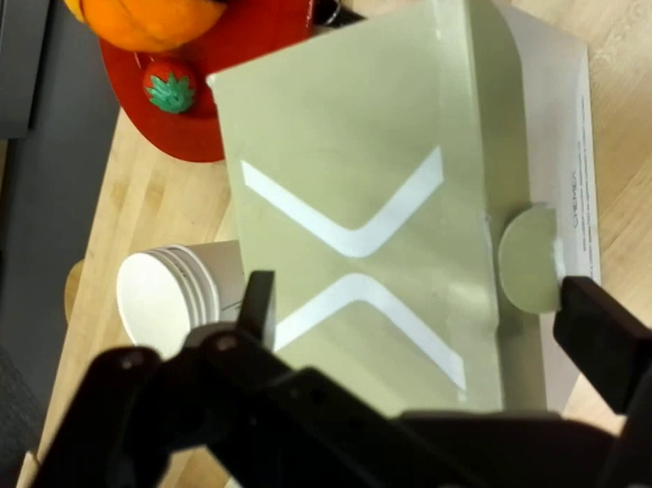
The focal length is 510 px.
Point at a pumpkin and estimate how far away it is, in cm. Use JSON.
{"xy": [147, 17], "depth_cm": 34.6}
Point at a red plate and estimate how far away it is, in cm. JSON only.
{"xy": [263, 24], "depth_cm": 38.3}
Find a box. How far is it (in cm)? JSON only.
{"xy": [406, 132], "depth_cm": 15.6}
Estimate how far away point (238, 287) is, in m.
0.36
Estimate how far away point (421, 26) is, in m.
0.15
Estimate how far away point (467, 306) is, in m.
0.15
